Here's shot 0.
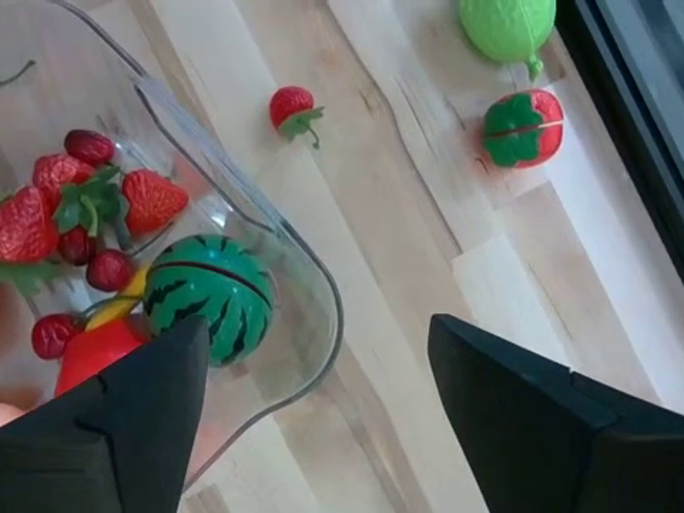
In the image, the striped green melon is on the left.
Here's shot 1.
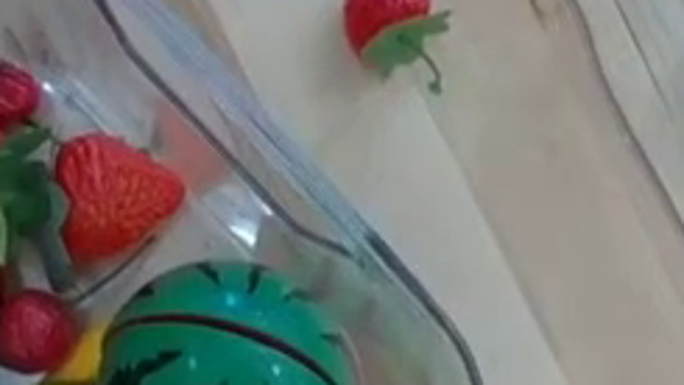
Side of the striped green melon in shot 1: left.
